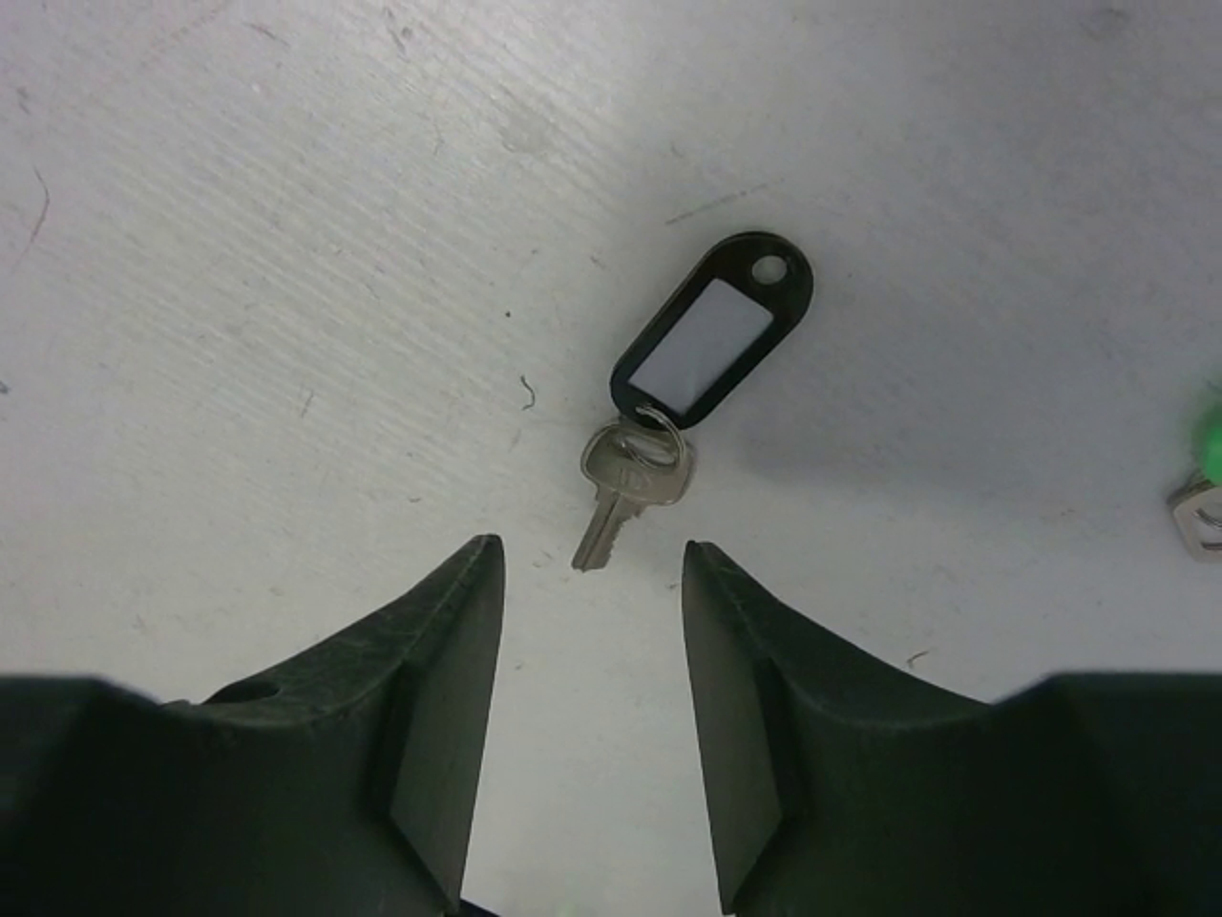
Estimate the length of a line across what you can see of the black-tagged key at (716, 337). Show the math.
Real size ≈ 2.2 cm
Edges: (671, 296), (751, 369)
Size in pixels = √((751 − 671)² + (369 − 296)²) = 108 px
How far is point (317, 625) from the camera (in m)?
0.253
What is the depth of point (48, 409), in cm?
20.9
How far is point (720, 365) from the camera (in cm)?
14.9
